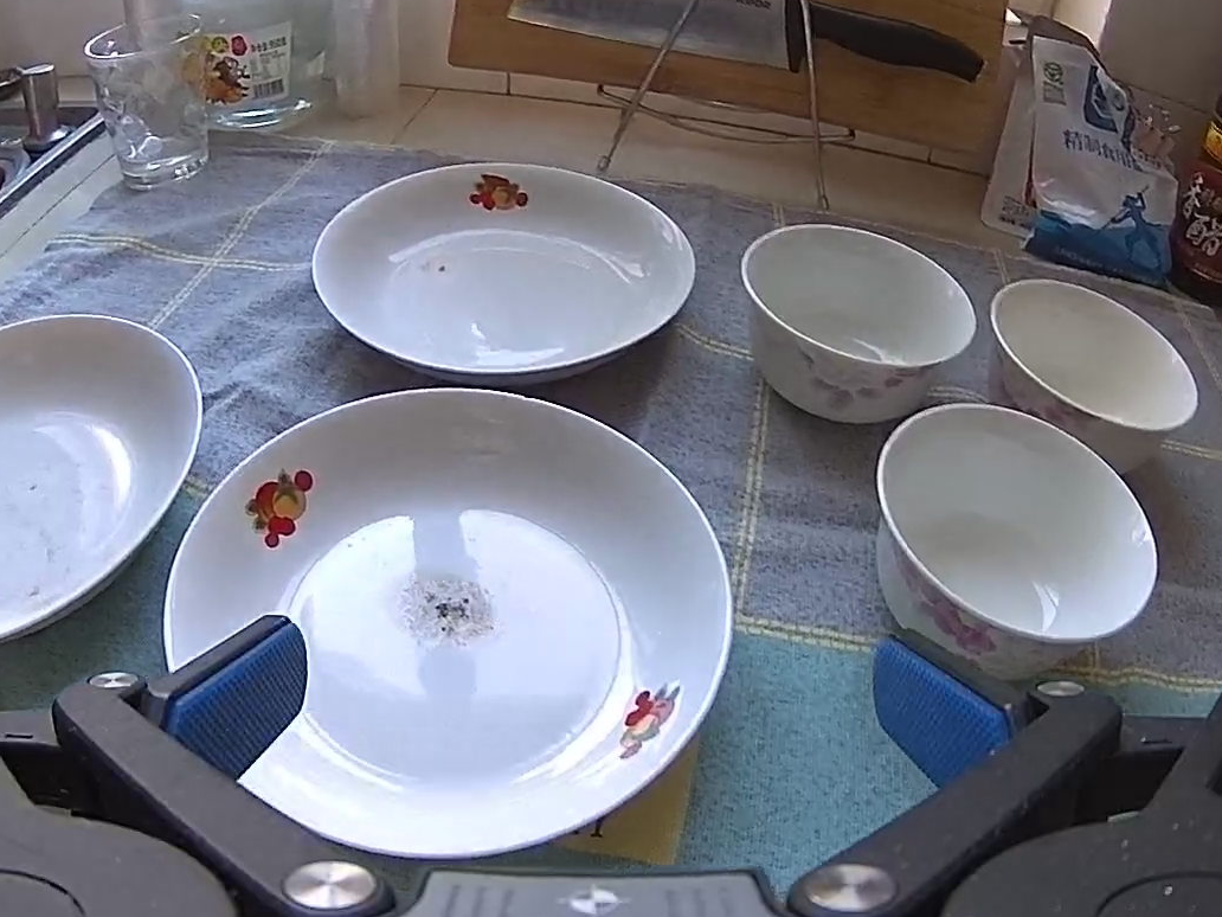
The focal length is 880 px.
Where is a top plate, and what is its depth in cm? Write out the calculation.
Location: (475, 274)
Edges: (313, 274), (693, 274)
Span in the image = 693 − 313 = 380 px
Actual span ≈ 17.9 cm
Depth = focal length × actual span / span in the image = 880 × 17.9 / 380 = 41.5 cm
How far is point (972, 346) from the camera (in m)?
0.440
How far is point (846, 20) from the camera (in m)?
0.481
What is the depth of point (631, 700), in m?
0.268
